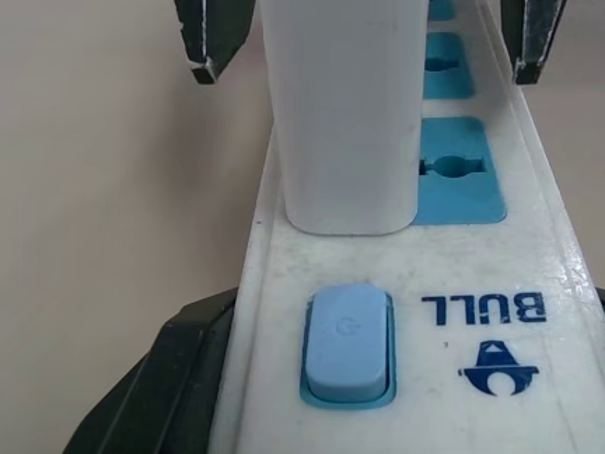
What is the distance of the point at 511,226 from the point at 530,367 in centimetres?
2.7

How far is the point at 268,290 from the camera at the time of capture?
85 millimetres

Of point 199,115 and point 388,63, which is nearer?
point 388,63

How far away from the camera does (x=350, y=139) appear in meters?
0.082

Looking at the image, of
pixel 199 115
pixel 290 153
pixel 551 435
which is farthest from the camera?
pixel 199 115

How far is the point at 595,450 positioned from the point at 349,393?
0.031 meters

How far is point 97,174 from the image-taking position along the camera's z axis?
0.538 feet

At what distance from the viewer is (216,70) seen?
11.0 cm

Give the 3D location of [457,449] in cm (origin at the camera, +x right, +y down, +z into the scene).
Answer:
(1.9, 2.7, 6.5)

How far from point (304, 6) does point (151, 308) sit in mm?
79

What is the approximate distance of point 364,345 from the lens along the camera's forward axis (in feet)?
0.241

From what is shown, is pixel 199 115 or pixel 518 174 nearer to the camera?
pixel 518 174

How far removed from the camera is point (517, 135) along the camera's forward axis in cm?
10.9

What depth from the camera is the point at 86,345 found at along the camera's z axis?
120mm

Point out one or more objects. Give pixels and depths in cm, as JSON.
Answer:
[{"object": "blue switch", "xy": [348, 345], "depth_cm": 7.3}]

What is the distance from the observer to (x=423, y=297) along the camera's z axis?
8.2cm

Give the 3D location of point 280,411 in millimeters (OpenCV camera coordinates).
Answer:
(-3, 24, 70)

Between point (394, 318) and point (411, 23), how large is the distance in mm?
41
